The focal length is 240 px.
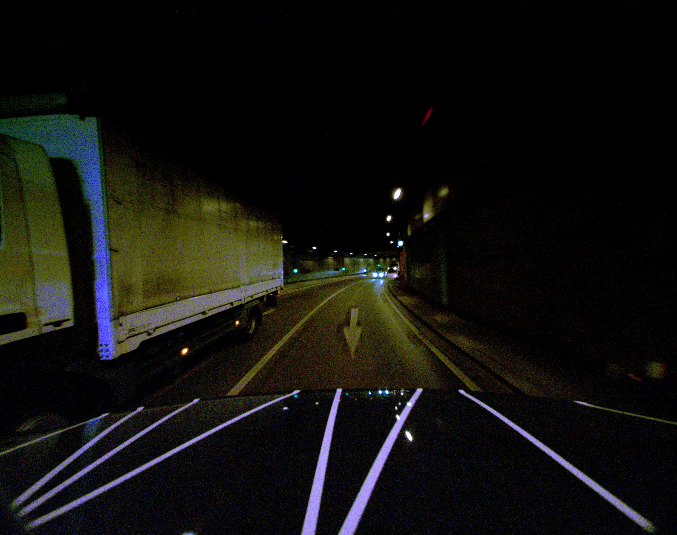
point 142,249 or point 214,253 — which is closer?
point 142,249

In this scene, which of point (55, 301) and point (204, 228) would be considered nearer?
point (55, 301)

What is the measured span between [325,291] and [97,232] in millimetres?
15625

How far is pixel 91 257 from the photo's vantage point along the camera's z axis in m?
2.12

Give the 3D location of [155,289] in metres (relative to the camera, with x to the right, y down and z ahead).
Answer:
(-1.97, 0.21, 2.54)

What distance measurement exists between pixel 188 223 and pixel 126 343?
1.57m

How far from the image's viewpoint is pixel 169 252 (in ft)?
9.06

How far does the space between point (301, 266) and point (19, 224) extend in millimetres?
30044

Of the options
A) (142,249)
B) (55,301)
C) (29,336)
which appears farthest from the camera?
(142,249)

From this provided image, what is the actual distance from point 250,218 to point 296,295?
10262 millimetres

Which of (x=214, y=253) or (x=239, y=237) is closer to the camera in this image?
(x=214, y=253)

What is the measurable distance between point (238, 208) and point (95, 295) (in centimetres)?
280

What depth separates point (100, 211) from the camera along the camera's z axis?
6.63 ft

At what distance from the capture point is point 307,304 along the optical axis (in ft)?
37.4

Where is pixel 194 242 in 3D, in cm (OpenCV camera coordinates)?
(-197, -38, 323)

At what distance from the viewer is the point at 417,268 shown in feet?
42.5

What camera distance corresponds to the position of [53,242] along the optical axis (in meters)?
1.81

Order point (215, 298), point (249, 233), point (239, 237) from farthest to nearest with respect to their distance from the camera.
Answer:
point (249, 233) → point (239, 237) → point (215, 298)

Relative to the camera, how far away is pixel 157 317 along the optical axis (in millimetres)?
2580

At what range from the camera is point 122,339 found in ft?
7.19

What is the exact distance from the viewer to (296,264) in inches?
1189

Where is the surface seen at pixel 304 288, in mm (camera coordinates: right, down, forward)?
(-2992, 1530, 20019)

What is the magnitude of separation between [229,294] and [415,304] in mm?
7720
